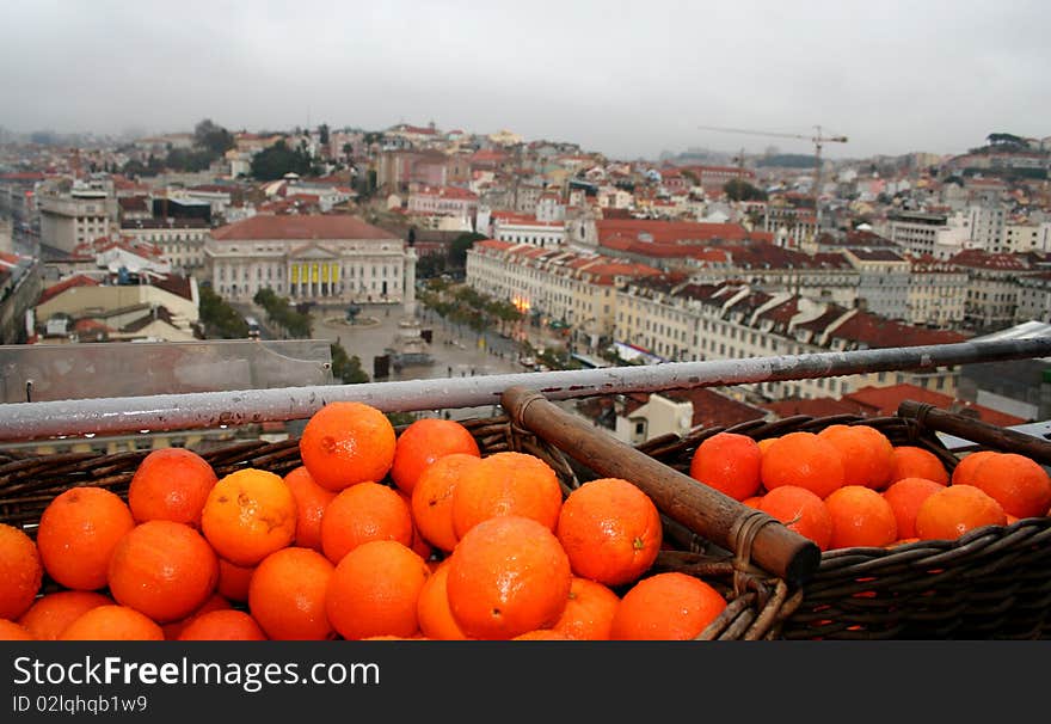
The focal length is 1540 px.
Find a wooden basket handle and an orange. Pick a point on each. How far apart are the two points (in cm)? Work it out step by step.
Wooden basket handle: at (670, 489), depth ≈ 104.1 cm
Orange: at (508, 578), depth ≈ 103.5 cm
Gap across the image ≈ 12.5 cm
Depth gap = 104.1 − 103.5 = 0.6 cm
Total distance = √(gap across the image² + depth gap²) = √(12.5² + 0.6²) = 12.5 cm
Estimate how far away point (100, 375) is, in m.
1.065
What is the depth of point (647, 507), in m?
1.042
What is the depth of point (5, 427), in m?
1.047
